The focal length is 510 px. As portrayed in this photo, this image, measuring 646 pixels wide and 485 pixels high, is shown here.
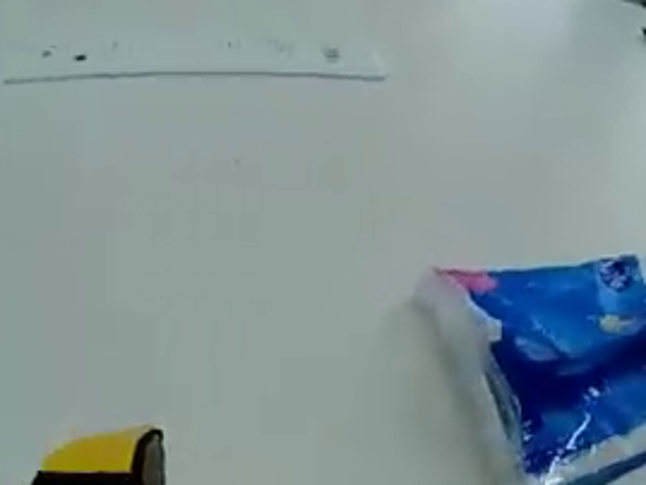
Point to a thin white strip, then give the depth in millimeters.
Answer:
(195, 61), 353 millimeters

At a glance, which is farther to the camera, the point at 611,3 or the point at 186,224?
the point at 611,3

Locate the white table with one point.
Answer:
(217, 250)

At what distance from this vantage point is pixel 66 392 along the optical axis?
167mm

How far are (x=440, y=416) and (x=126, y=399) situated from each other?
11.8 centimetres

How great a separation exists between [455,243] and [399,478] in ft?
0.42

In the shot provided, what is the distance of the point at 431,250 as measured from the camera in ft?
0.81

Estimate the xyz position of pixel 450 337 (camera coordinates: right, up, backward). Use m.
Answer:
(0.053, -0.041, -0.209)

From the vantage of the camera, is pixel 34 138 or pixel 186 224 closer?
pixel 186 224

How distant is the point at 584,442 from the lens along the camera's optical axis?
0.552 ft

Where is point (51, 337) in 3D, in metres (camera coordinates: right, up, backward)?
(-0.111, -0.038, -0.182)

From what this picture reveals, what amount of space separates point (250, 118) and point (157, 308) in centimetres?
14.9

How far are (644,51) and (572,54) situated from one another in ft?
0.79

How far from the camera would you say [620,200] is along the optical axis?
1.004ft

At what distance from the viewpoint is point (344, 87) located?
355 mm

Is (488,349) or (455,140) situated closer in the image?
(488,349)

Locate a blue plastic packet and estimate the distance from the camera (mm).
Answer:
(591, 370), 178 mm

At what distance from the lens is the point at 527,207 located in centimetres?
28.2

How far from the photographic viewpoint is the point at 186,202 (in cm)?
24.7

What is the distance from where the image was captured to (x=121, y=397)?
17.1 centimetres
